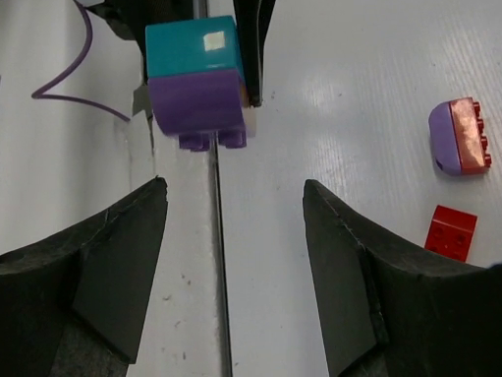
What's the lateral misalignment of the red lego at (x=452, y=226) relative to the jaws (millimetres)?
173 mm right
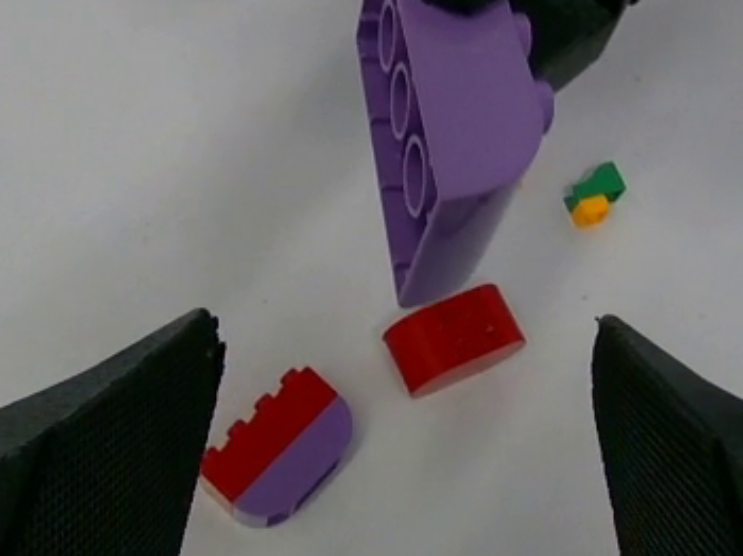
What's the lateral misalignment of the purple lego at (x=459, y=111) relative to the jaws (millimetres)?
9 mm right
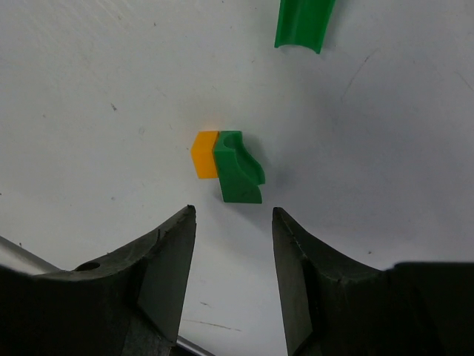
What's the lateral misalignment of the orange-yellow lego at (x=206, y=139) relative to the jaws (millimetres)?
11 mm left
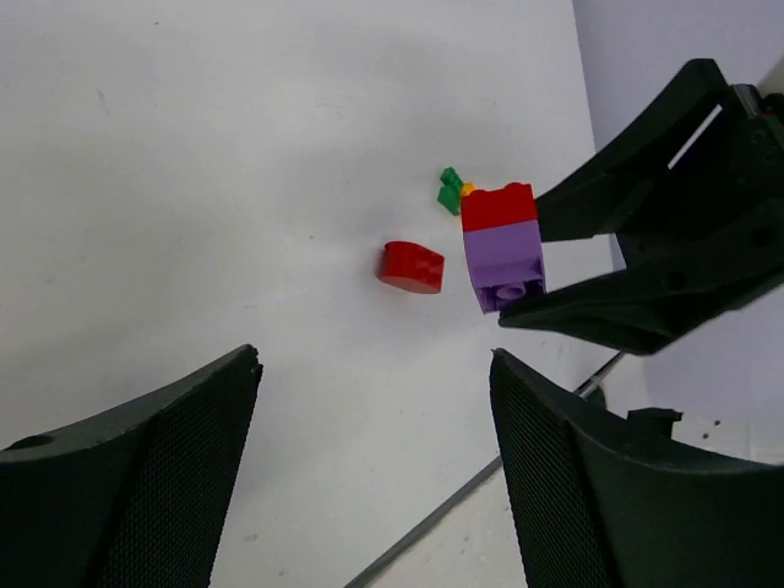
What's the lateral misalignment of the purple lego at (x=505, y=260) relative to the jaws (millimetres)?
54 mm right
